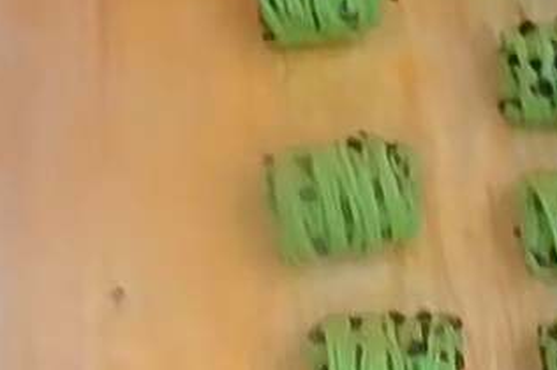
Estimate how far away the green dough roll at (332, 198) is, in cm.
57.3
